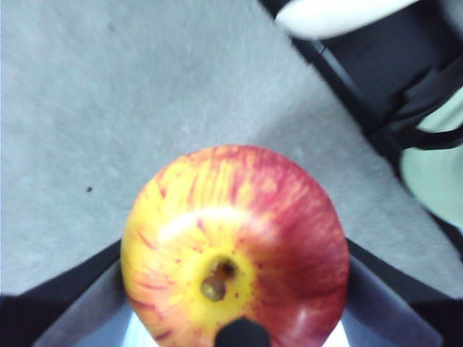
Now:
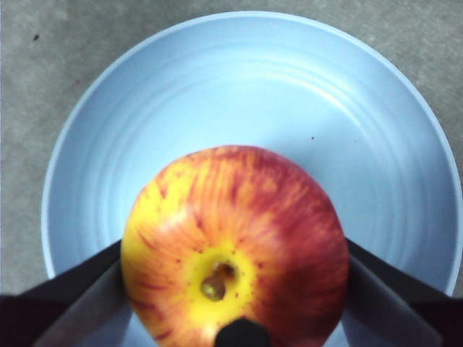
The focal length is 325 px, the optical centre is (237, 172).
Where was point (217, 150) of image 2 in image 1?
moved
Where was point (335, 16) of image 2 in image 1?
hidden
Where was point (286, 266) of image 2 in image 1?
moved
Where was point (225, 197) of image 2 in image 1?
moved
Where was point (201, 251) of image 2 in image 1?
moved
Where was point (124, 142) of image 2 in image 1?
hidden
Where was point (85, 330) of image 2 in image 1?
on the gripper
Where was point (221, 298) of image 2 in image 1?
moved
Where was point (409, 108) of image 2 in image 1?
hidden
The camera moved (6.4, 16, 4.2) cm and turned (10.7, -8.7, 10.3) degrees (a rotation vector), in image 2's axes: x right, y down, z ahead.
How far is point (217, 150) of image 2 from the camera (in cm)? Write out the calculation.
Same point in image 1: it moved, so can't triangulate
Depth by eye ≈ 9.3 cm
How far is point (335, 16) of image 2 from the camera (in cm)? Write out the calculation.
Same point in image 1: hidden, so can't triangulate
Depth by eye ≈ 19.7 cm
